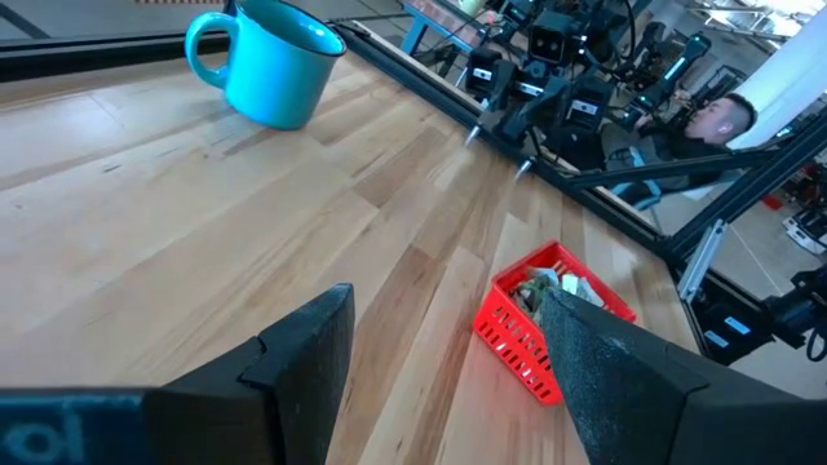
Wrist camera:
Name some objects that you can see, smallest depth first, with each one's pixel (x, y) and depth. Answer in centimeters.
- red plastic basket: [508, 331]; 34.1 cm
- blue mug: [282, 58]; 39.2 cm

